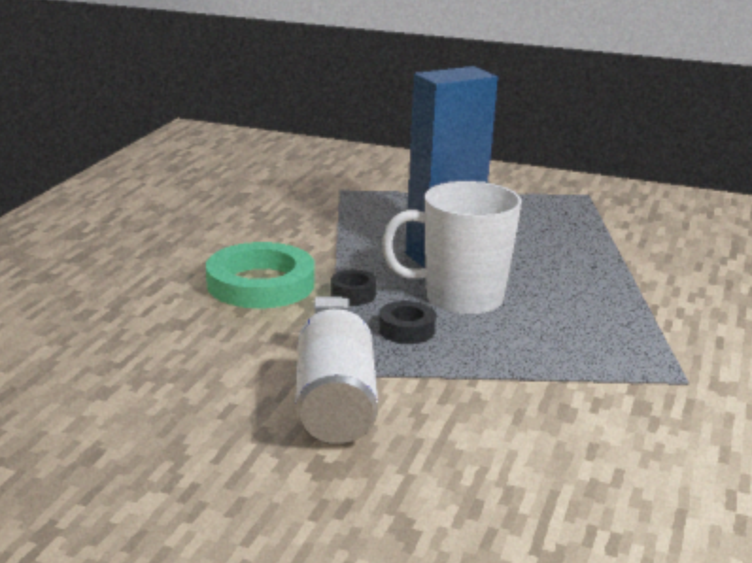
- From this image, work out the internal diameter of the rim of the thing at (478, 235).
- 90mm
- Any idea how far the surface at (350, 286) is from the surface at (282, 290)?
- 70mm
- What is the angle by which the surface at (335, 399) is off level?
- 90°
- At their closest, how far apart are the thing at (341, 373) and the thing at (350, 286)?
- 132mm
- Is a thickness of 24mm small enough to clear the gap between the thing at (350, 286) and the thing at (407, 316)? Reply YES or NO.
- YES
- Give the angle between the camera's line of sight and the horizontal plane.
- 26°
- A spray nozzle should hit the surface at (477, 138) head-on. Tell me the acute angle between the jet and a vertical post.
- 90°
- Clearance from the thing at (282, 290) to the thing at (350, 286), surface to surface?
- 22mm
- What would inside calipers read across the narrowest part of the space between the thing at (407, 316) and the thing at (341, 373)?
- 63mm
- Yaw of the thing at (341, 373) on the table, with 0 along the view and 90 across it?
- 4°
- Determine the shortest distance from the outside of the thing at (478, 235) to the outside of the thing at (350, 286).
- 19mm
